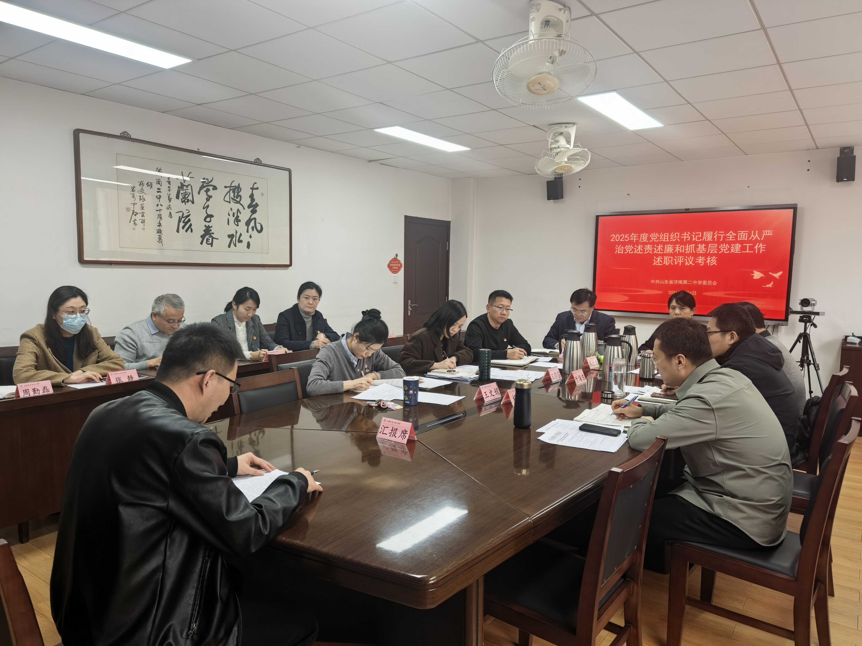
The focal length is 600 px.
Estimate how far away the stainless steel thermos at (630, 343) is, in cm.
421.1
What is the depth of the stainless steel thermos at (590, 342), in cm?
432.7
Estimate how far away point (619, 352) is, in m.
3.542
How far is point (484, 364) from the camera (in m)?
3.542
